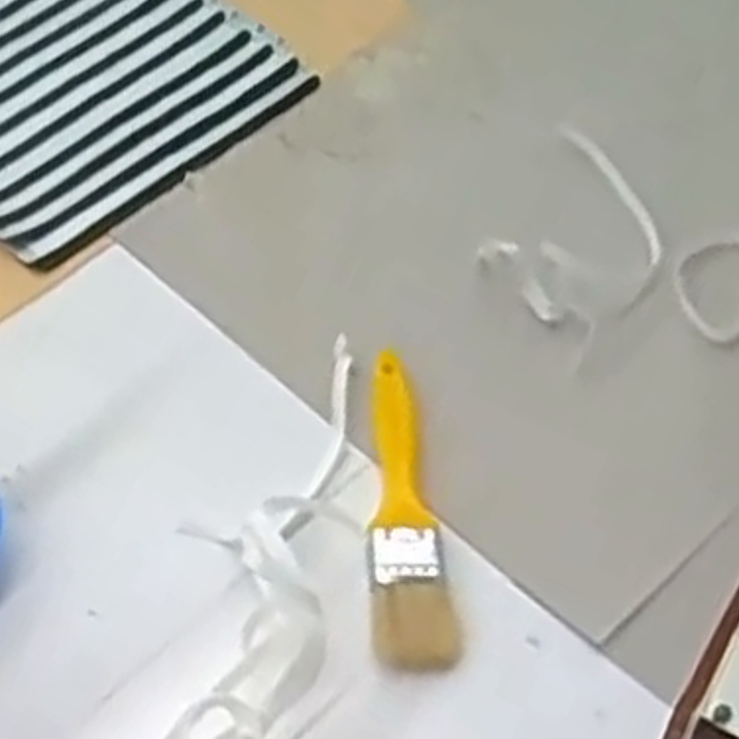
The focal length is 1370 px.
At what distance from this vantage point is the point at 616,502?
0.692 metres

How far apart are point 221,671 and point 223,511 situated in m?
0.096

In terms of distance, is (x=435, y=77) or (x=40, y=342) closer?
(x=40, y=342)

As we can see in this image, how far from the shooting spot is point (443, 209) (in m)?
0.804

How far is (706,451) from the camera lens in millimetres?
705

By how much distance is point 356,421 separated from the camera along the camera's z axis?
0.718m

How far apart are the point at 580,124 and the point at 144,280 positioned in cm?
29.6

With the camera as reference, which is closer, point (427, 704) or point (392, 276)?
point (427, 704)

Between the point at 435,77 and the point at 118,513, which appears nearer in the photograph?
the point at 118,513

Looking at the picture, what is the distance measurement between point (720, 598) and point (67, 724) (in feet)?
0.998

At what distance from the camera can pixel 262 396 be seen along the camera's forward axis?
0.731m

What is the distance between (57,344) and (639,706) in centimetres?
35.4

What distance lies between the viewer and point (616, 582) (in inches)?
26.35

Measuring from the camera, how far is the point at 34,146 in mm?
843

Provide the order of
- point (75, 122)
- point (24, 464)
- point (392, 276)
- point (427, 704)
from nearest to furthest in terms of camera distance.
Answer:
point (427, 704) → point (24, 464) → point (392, 276) → point (75, 122)

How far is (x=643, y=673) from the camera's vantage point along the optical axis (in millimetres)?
645

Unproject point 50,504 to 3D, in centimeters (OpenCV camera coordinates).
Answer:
(-16.2, 6.8, 68.6)

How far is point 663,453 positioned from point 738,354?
8.1cm

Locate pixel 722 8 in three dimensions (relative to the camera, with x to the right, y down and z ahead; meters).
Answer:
(0.255, -0.263, 1.026)

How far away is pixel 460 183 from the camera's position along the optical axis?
817mm

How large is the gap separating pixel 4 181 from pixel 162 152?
0.099 m

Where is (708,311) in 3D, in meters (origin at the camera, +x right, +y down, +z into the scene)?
(0.181, -0.032, 0.764)

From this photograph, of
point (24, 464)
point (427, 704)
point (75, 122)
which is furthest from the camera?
point (75, 122)
